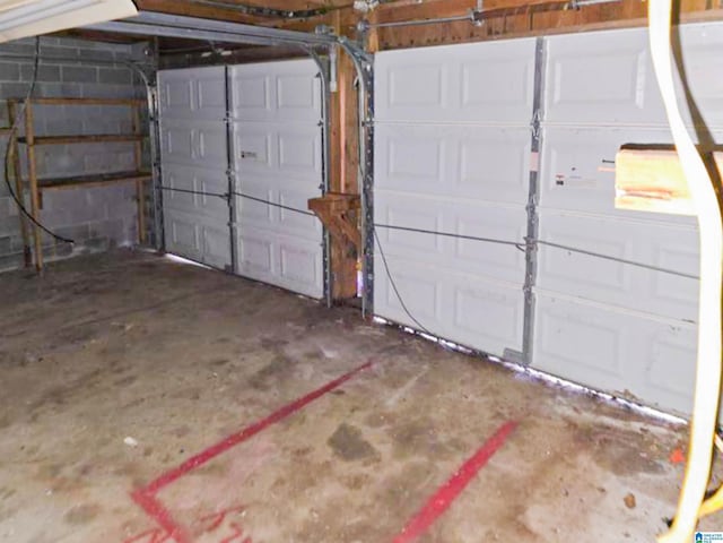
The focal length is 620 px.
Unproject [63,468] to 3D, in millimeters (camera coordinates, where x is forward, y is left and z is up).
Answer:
(2936, 1405, -930)

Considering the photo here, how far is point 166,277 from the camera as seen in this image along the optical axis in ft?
20.4

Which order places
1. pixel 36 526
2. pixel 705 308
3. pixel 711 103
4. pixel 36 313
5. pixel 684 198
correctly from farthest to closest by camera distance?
pixel 36 313
pixel 711 103
pixel 36 526
pixel 684 198
pixel 705 308

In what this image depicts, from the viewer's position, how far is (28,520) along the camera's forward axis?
8.44 feet

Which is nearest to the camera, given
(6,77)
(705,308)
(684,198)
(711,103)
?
(705,308)

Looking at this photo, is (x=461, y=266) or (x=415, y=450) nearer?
(x=415, y=450)

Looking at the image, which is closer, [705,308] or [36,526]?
[705,308]

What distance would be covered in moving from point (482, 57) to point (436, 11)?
0.60m

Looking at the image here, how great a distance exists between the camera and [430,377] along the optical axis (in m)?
3.96

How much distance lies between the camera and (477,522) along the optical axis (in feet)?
8.51

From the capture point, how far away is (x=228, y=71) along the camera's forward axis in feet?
18.9

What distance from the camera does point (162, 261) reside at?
6863 millimetres

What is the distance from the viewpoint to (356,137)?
5.01 metres

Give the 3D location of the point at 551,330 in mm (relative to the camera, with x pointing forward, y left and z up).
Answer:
(3873, -1185, -369)

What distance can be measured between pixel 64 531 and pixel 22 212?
491cm

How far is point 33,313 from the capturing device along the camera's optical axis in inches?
201

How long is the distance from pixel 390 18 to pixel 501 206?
5.40ft

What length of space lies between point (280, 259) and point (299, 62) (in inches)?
69.2

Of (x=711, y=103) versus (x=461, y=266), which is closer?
(x=711, y=103)

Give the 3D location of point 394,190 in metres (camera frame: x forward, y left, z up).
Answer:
(4.56, -0.24, 0.59)

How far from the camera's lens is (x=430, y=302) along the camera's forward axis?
452cm

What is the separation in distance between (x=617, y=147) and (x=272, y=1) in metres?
2.95

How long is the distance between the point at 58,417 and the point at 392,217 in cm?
256
